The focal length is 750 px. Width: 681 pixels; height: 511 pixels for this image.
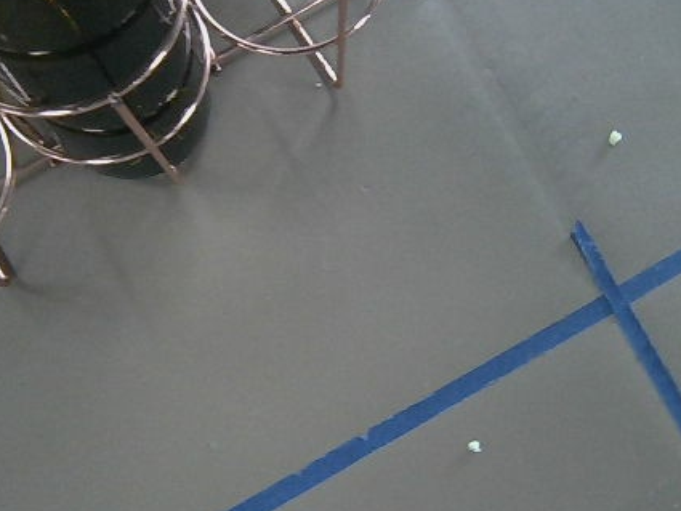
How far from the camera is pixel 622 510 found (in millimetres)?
337

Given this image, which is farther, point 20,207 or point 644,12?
point 644,12

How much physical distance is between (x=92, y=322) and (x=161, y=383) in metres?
0.042

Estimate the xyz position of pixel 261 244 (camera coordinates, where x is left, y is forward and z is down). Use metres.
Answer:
(0.037, 0.349, -0.005)

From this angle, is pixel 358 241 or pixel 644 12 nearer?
pixel 358 241

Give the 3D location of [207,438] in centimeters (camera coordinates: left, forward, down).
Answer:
(5.9, 33.4, 8.1)

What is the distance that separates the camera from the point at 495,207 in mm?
357

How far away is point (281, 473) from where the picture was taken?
0.334 meters

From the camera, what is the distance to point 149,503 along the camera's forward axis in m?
0.329

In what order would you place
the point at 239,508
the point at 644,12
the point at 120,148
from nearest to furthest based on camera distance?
the point at 120,148 → the point at 239,508 → the point at 644,12

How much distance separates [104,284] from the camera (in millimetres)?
343

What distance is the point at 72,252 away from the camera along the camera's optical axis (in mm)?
344

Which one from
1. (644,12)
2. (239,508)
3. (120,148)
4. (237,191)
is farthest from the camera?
(644,12)

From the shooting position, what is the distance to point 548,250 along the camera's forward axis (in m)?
0.355

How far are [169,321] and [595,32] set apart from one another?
253 mm

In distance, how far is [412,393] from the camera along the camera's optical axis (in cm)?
34.1

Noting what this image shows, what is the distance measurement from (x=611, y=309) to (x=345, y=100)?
0.531ft

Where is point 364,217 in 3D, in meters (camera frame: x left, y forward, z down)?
(-0.011, 0.353, -0.018)

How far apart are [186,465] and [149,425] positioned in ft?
0.079

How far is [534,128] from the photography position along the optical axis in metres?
0.364

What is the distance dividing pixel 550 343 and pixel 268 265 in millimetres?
136

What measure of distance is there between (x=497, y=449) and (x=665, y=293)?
0.361 feet
